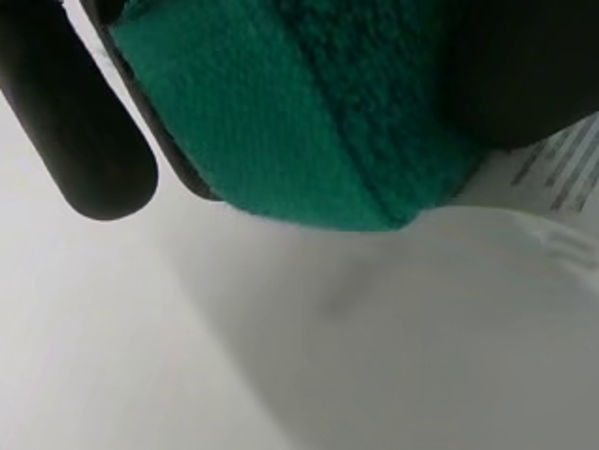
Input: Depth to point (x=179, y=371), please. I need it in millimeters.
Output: about 211 millimeters
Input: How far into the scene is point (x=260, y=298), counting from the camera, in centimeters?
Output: about 20.7 centimeters
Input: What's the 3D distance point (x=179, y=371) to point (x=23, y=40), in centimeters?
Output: about 12.0 centimeters
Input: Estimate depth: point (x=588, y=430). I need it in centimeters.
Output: about 14.1 centimeters
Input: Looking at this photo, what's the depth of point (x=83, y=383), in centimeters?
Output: about 23.5 centimeters
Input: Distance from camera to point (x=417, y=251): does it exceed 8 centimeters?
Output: yep
